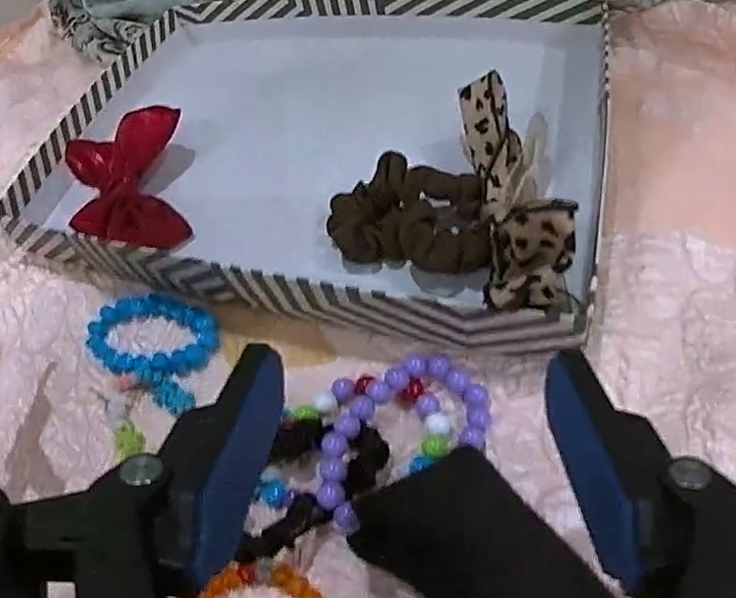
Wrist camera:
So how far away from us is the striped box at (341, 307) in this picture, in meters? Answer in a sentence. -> Its depth is about 0.223 m.
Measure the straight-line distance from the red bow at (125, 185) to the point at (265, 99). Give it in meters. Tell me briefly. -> Approximately 0.109 m.
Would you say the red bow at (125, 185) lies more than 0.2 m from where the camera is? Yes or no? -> yes
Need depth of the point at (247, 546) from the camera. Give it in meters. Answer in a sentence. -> It's 0.176 m away.
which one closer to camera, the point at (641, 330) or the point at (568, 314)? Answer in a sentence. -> I'd say the point at (568, 314).
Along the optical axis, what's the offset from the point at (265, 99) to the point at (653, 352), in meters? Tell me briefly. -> -0.145 m.
